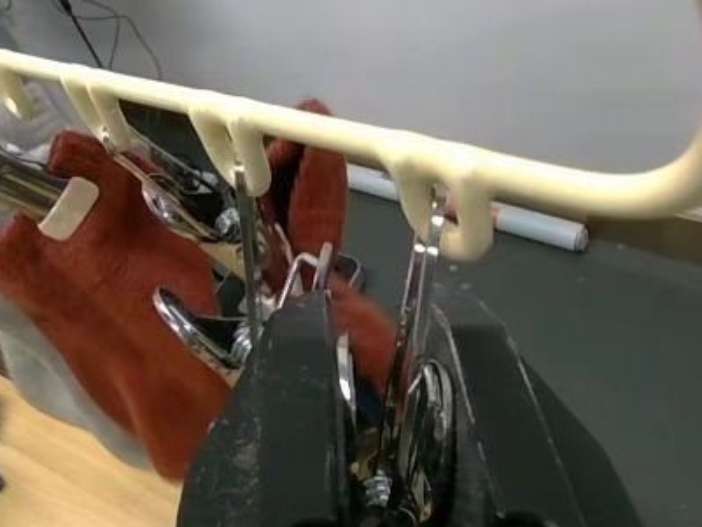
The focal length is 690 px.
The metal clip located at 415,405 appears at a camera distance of 82 mm.
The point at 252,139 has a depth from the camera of 101 mm.
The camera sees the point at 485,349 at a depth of 78 mm.
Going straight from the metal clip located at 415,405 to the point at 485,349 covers 11 mm.
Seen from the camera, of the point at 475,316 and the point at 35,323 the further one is the point at 35,323.
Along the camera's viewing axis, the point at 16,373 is 293 mm out.
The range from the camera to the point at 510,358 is 77 mm.
